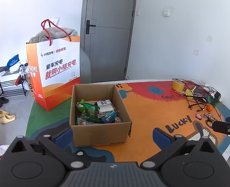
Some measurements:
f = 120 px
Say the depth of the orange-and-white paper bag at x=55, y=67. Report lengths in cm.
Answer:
39.7 cm
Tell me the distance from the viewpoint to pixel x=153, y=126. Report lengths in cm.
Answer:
42.9 cm
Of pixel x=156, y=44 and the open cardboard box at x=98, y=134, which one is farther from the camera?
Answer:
pixel x=156, y=44
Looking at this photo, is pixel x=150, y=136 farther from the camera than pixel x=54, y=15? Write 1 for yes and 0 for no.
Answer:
0
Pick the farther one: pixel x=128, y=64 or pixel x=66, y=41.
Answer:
pixel x=128, y=64
